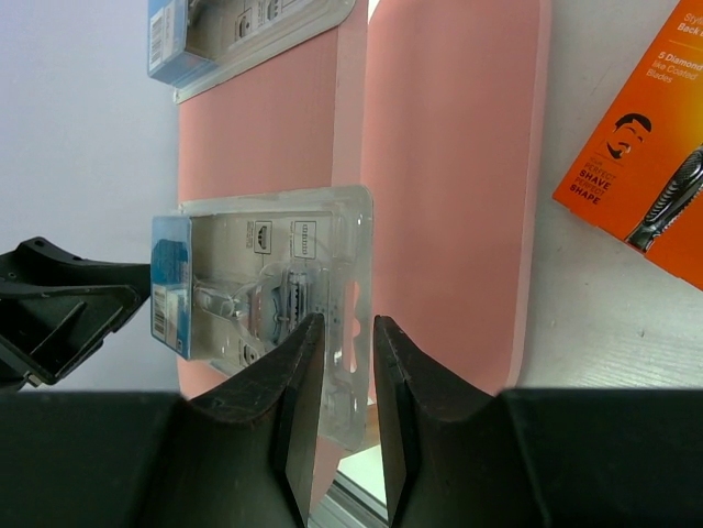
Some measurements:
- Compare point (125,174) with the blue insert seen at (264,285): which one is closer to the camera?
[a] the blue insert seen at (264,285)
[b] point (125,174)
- [a]
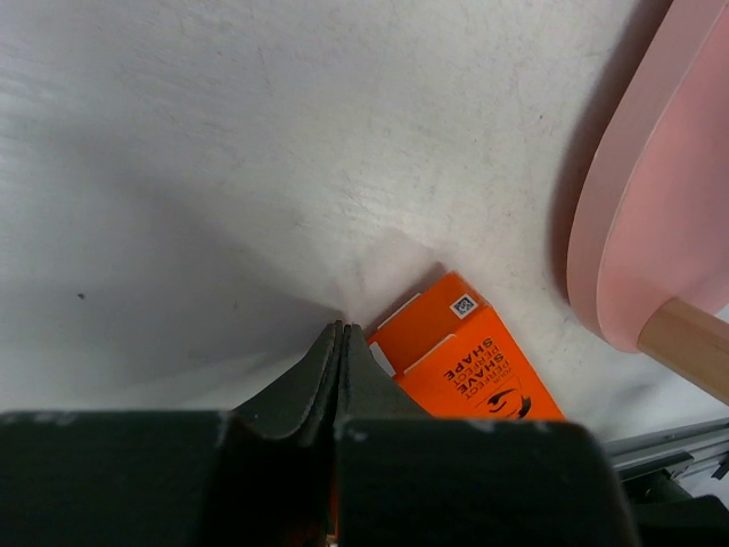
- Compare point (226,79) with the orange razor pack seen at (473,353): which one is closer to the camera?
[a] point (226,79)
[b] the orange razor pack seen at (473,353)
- [a]
